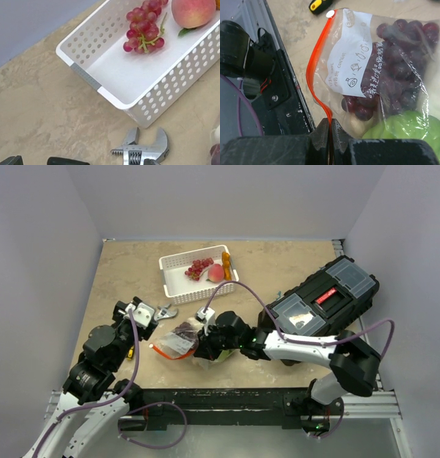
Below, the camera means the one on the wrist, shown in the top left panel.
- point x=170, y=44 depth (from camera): 0.53 m.
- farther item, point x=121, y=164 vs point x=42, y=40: Point x=42, y=40.
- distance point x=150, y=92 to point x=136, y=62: 0.15 m.
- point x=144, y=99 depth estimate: 0.40 m.
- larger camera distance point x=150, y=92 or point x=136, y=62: Point x=136, y=62.
